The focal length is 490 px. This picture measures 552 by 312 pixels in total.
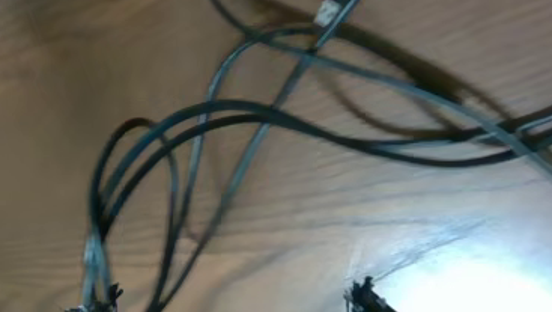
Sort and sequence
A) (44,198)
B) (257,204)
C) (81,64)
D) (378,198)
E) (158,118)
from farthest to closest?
(44,198) → (81,64) → (158,118) → (257,204) → (378,198)

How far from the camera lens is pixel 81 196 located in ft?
1.251

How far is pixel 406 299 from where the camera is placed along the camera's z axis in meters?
0.274

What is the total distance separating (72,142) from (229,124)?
15.0 cm

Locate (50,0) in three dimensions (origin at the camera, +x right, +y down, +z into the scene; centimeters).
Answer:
(-17.5, -12.1, 36.3)

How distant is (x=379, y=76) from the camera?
263 mm

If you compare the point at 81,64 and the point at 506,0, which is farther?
the point at 81,64

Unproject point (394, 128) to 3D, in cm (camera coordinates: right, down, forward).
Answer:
(6.1, -1.4, 26.4)

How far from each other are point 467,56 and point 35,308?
0.418 meters

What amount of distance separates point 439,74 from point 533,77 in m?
0.039

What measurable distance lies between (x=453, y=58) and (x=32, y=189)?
349mm

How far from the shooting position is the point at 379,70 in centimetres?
26.3

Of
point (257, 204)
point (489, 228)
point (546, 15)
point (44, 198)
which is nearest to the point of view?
point (546, 15)

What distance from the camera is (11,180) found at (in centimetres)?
42.1

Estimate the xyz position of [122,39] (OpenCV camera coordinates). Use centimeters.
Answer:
(-10.8, -8.2, 33.6)

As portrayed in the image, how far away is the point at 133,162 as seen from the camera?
1.147ft

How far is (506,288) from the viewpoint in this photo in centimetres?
25.1

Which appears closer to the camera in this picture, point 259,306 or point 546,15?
point 546,15

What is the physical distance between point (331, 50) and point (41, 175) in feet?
0.902

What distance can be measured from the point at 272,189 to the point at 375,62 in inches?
3.73

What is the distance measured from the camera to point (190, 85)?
0.317 m

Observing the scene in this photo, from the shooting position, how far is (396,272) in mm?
275

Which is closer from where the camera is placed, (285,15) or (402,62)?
(402,62)
